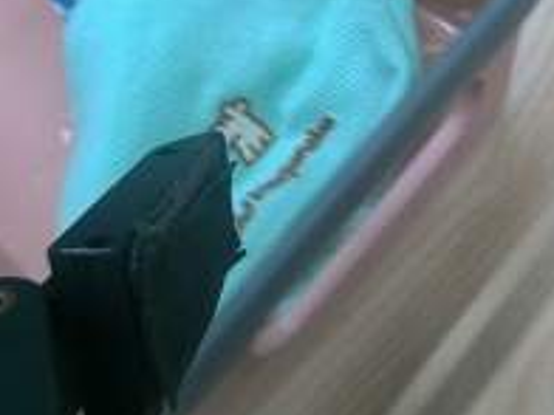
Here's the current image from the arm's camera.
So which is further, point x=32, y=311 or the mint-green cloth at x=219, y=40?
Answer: The mint-green cloth at x=219, y=40
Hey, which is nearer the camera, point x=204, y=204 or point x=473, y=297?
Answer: Point x=204, y=204
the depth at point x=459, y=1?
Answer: 21.1 cm
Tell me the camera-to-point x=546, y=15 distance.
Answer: 21.8 cm
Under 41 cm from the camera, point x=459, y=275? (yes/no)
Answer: Yes
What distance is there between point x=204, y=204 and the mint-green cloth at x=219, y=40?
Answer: 12.6 cm
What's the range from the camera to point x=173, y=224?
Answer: 8.4 cm
